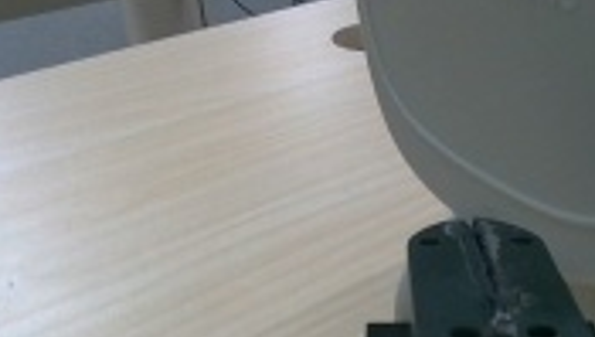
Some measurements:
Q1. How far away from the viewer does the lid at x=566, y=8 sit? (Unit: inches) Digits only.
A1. 4.0

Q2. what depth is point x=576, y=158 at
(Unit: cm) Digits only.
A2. 10.5

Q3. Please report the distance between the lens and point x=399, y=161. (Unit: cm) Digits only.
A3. 34.2

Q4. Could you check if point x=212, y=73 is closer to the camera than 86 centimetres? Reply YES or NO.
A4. YES

